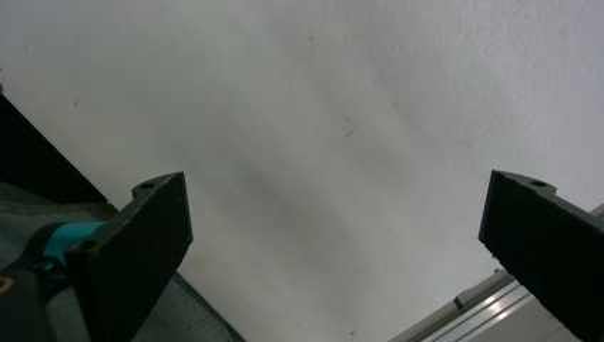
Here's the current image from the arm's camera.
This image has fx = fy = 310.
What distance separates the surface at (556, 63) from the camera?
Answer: approximately 20.9 centimeters
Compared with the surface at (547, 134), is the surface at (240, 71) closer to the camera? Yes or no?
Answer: yes
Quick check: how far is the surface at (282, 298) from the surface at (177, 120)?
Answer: approximately 14.6 centimeters
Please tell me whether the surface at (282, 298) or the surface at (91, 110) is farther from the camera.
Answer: the surface at (282, 298)
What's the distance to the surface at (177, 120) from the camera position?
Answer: approximately 18.7 centimeters
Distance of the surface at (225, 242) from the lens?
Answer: approximately 21.3 centimeters
